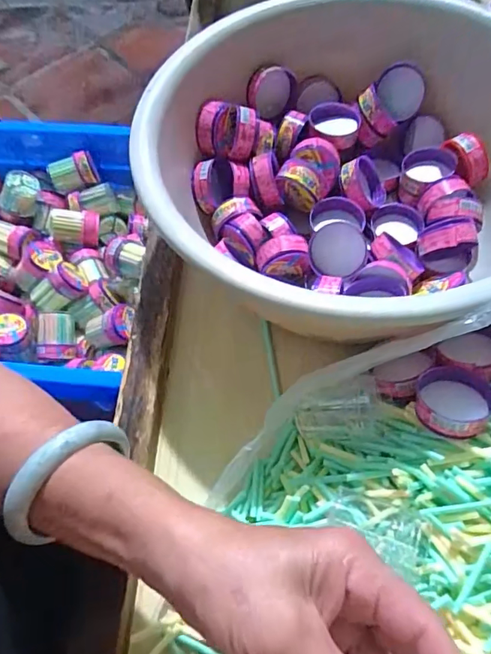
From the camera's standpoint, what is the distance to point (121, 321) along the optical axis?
0.53 metres

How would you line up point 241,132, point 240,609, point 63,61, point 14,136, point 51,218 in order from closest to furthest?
point 240,609 → point 241,132 → point 51,218 → point 14,136 → point 63,61

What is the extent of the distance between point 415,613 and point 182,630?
16.0cm

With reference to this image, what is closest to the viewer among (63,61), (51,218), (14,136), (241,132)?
(241,132)

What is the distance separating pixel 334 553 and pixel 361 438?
11.3 cm

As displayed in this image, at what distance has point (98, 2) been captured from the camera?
205.6 centimetres

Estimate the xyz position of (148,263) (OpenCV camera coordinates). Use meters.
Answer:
(-0.077, -0.050, 0.393)

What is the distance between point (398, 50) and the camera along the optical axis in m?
0.40

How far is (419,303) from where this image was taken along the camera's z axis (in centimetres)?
24.7

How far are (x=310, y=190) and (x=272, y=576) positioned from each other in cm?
28.7

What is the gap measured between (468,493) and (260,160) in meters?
0.29

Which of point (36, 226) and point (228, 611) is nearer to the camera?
point (228, 611)

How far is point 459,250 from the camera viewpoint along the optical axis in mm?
366

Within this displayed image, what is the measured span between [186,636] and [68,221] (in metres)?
0.50

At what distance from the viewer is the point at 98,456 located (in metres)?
0.23

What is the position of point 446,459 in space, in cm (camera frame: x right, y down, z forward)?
(11.5, 7.7, 26.4)

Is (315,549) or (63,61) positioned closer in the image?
(315,549)

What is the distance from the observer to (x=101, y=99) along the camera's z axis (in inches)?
65.88

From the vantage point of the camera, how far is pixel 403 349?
25.8 centimetres

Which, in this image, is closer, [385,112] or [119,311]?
[385,112]

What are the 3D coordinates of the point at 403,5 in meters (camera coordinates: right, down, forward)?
(0.120, -0.240, 0.373)

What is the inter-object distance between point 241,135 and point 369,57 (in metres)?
0.13

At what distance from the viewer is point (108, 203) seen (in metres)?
0.64
